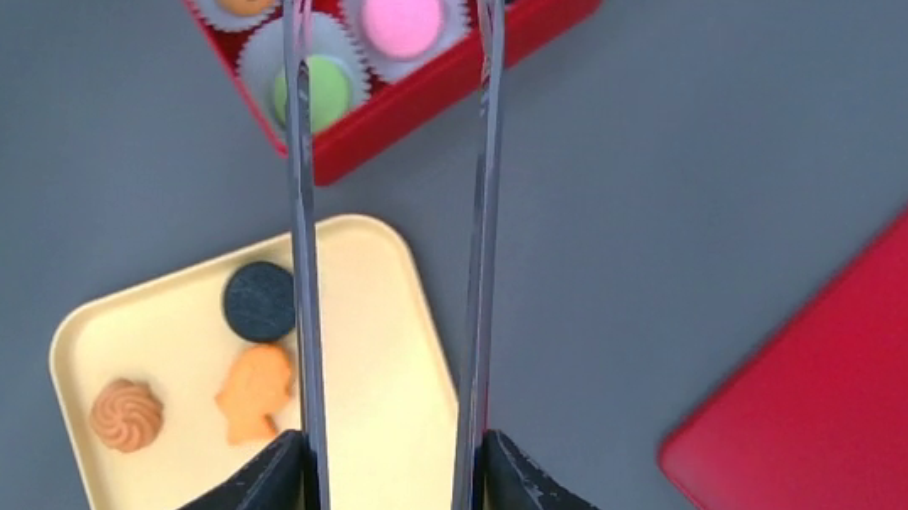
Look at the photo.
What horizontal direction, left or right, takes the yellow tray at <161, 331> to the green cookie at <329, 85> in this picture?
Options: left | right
right
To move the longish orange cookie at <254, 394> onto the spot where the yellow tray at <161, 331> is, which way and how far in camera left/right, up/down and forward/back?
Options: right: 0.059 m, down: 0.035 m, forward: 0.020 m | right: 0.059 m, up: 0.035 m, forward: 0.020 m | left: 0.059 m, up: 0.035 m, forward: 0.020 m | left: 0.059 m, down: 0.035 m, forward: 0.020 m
left: 0.059 m, up: 0.035 m, forward: 0.020 m
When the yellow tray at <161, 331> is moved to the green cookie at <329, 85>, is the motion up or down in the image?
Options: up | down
up
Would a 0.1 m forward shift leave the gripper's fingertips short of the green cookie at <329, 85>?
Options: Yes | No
Yes
